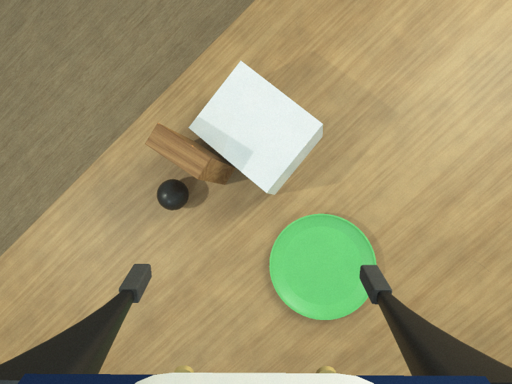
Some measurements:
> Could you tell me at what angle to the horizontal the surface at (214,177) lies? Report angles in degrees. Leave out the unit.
90
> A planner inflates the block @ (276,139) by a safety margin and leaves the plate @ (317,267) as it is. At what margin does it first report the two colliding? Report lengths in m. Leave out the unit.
0.04
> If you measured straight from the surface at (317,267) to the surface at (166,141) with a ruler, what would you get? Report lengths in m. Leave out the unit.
0.25
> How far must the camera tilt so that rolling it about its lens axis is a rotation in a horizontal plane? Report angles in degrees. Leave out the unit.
10
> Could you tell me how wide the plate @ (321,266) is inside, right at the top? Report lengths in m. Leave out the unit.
0.13
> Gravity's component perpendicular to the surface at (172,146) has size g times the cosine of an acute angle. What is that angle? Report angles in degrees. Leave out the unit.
0
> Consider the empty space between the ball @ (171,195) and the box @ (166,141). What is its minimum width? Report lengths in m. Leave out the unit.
0.03
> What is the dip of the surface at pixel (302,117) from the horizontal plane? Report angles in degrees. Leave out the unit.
0
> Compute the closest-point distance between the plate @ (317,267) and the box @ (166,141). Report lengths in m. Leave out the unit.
0.10
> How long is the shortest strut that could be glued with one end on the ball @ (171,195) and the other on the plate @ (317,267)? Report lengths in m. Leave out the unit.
0.13
